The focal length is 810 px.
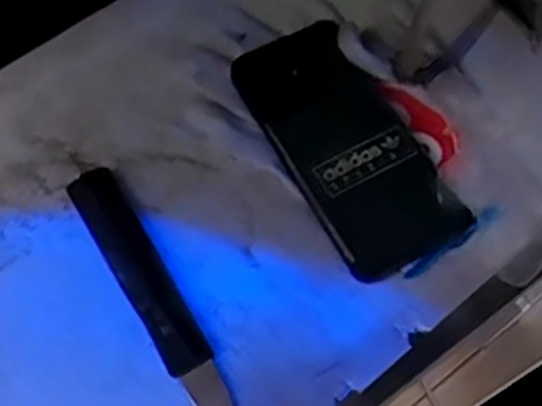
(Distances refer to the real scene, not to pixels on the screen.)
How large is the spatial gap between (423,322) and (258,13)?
0.228 meters

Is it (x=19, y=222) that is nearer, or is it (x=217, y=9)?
(x=19, y=222)

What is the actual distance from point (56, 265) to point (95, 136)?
3.38 inches

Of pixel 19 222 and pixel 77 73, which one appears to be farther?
pixel 77 73

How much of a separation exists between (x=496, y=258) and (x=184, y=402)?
19.4 centimetres

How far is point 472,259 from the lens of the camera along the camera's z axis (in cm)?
48.6

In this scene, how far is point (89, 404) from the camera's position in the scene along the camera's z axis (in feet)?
1.406

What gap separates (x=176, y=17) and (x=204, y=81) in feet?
0.173

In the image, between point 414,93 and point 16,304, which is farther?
point 414,93

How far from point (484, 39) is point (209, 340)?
239 millimetres

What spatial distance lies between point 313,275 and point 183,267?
0.251 feet

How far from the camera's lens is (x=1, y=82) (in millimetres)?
510

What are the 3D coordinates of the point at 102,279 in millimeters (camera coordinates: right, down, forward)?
(-96, 44, 455)

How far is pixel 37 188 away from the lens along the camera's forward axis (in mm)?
478

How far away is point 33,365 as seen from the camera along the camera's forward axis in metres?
0.435

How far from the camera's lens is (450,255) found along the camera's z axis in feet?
1.624

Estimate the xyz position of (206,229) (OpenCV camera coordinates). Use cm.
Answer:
(-3.9, 1.6, 48.6)

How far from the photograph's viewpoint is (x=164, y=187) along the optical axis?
0.490 metres

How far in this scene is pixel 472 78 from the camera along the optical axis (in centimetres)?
50.1

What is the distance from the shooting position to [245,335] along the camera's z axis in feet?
1.492

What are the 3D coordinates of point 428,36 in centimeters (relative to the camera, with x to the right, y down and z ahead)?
(9.8, -10.4, 51.2)
